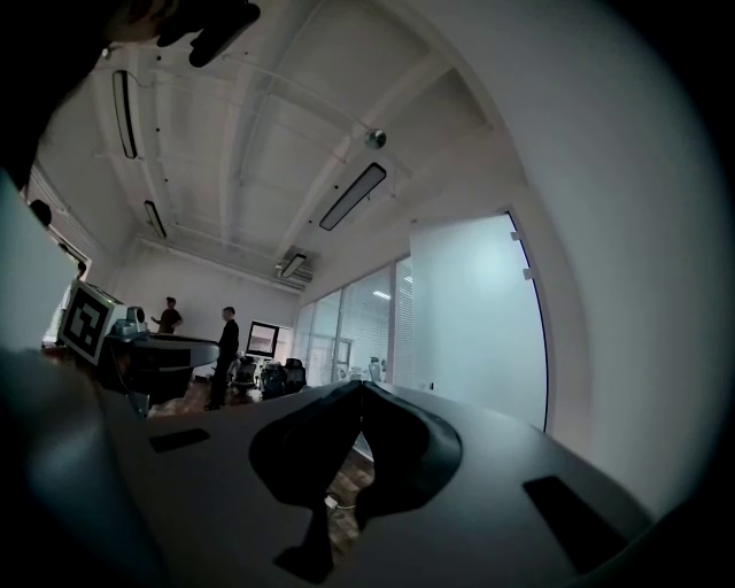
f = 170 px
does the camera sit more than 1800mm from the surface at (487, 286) no
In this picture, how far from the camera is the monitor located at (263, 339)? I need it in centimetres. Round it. Depth: 435cm.
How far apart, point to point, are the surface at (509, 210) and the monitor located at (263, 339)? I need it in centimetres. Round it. 556cm or so.
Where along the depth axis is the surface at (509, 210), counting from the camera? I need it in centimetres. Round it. The camera is 116cm from the surface at (509, 210).
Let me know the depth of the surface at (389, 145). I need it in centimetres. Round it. Roughly 196cm.
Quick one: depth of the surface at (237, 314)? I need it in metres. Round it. 3.95m, roughly.
